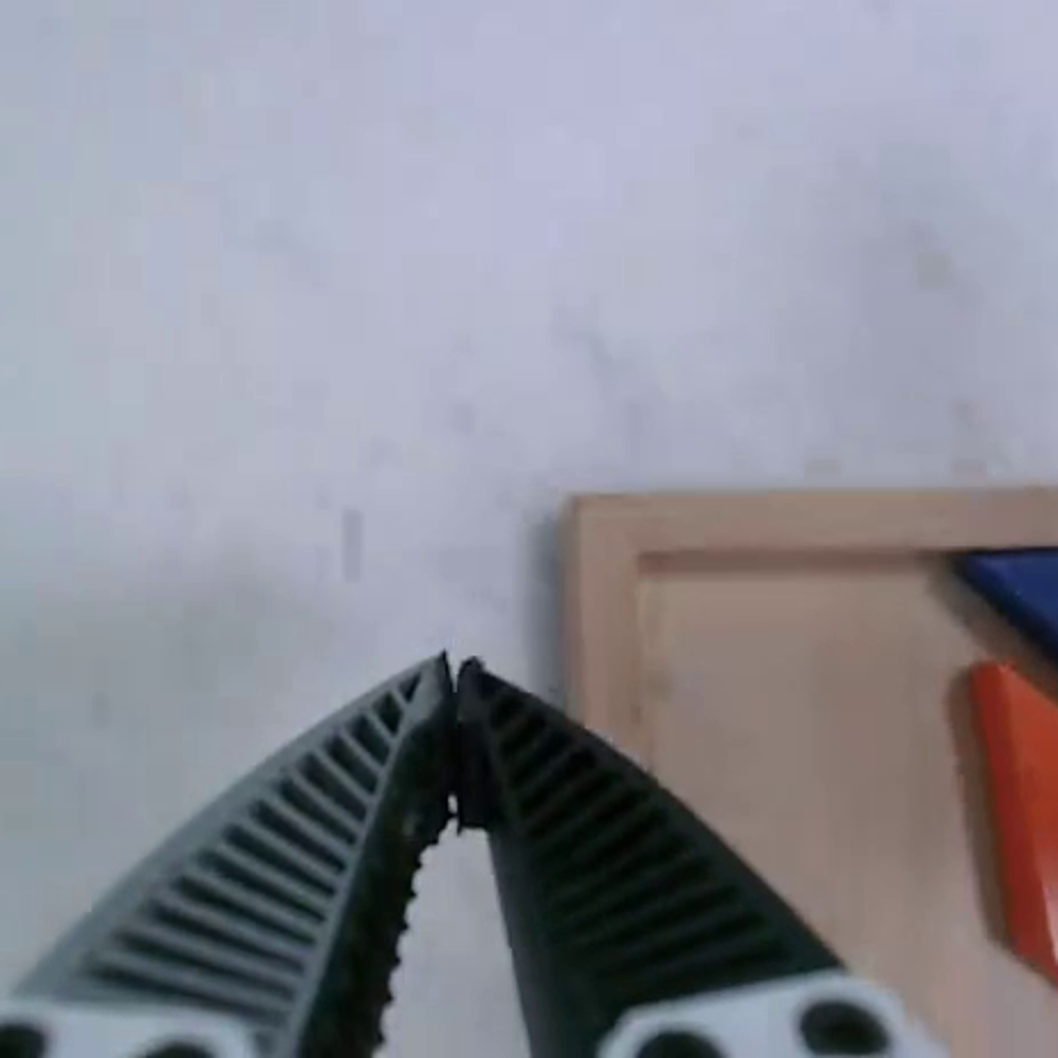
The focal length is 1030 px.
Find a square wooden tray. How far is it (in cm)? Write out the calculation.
Location: (773, 647)
Endpoints: (904, 492), (904, 999)
Size in pixels = 999 - 492 = 507 px
True size ≈ 7.9 cm
Distance = focal length · true size / size in pixels = 1030 · 7.9 / 507 = 16.0 cm
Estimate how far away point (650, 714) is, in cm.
16.0
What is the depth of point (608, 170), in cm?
17.0
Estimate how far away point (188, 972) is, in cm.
8.1
